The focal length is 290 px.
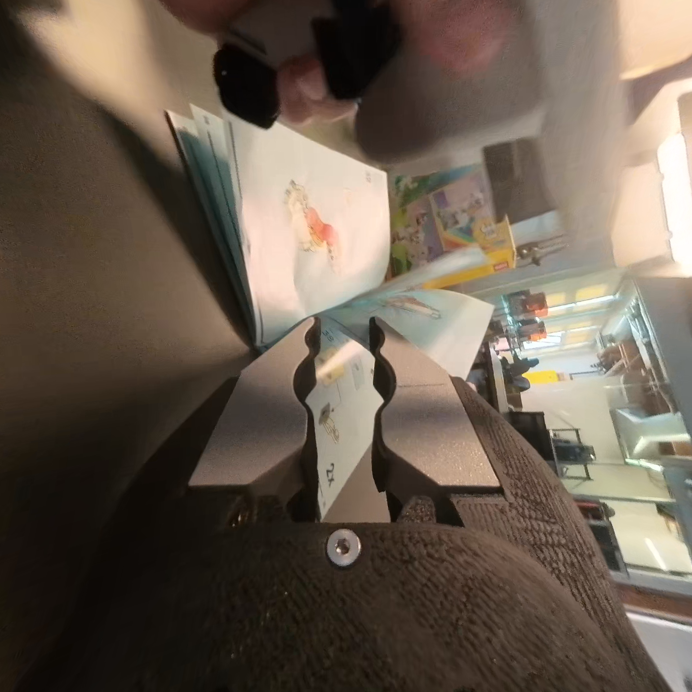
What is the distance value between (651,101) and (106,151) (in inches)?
22.81

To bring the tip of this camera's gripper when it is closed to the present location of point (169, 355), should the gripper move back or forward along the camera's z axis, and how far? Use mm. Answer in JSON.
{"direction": "back", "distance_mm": 26}

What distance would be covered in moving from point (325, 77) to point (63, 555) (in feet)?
0.55

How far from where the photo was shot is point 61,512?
0.299 ft

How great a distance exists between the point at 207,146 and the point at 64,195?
84 mm

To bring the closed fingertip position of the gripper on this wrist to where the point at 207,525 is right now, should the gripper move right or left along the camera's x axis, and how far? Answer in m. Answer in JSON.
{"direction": "left", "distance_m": 0.027}

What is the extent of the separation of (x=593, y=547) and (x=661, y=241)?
745 millimetres

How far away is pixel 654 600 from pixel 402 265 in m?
5.27

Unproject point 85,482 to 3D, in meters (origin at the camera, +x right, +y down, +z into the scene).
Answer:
(-0.087, 0.046, 0.097)

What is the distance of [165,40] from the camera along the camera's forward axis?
15.5 cm

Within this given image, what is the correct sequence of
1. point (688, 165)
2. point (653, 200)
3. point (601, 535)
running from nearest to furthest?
point (688, 165), point (653, 200), point (601, 535)

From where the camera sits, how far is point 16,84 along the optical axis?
0.10 meters

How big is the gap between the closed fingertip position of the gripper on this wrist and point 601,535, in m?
2.11

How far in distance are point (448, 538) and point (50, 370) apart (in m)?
0.12

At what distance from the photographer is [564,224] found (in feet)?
0.24

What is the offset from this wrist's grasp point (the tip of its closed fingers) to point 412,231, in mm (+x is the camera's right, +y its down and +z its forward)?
(83, -129, 208)

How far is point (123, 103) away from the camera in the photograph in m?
0.13

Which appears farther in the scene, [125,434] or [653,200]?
[653,200]

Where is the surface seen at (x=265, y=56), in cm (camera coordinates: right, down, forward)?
(-3.1, -11.0, 11.1)

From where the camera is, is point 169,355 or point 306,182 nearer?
point 169,355

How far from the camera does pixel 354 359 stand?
0.789ft

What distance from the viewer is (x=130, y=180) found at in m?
0.13

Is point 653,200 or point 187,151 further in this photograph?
point 653,200

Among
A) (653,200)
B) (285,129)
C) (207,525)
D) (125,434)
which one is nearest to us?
(207,525)

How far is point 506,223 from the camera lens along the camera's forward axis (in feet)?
1.00

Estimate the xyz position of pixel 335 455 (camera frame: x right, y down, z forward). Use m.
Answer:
(-0.008, 0.078, 0.208)

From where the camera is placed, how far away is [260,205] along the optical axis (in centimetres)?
16.7
